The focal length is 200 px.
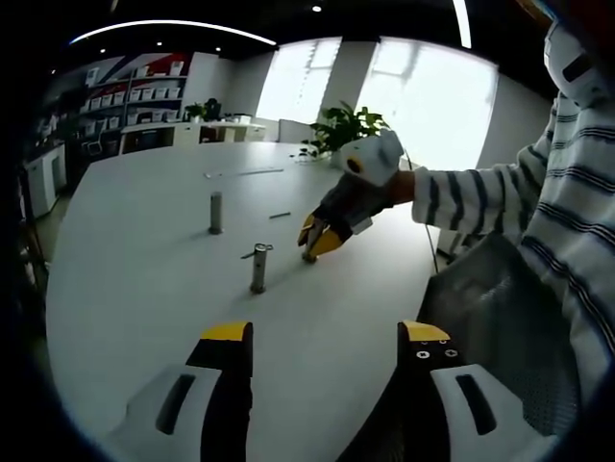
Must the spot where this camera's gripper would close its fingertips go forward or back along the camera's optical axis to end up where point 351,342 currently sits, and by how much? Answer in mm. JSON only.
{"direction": "forward", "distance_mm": 88}

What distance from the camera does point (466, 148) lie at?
5.985ft

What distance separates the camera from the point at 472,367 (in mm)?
53

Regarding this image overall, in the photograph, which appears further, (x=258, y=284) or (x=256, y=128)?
(x=256, y=128)

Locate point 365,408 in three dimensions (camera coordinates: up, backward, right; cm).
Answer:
(-16.1, -13.7, 4.1)

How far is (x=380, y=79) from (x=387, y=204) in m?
2.885

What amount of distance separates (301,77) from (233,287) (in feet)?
12.829

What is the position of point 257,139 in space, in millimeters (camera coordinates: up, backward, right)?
(1573, -2933, -1054)

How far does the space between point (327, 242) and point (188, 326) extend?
201mm

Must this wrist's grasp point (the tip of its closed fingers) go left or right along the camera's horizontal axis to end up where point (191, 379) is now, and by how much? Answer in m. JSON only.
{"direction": "left", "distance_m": 0.049}

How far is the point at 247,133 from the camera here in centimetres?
276.6

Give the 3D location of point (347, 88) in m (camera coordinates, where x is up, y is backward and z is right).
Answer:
(2.152, -2.391, 0.369)

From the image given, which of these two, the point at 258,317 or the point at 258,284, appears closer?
the point at 258,317

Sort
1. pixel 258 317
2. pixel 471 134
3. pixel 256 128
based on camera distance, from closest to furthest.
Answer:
pixel 258 317, pixel 471 134, pixel 256 128

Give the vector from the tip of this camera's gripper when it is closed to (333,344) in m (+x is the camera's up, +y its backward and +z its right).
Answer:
(-0.057, -0.081, 0.009)

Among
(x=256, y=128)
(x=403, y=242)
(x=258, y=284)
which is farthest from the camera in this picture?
(x=256, y=128)

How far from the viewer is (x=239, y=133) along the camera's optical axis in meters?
2.858

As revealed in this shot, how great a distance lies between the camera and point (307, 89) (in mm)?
2845

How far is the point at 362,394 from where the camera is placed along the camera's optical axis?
0.151 m

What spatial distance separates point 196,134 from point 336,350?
3.000 m

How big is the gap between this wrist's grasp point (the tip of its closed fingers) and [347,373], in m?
0.096

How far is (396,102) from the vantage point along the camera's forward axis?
2131 mm

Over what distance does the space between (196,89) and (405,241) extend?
213.61 inches

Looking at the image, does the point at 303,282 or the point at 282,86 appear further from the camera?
the point at 282,86

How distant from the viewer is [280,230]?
0.360 meters

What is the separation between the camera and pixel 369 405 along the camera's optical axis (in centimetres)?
14.0

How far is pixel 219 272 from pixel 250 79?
5.065 meters
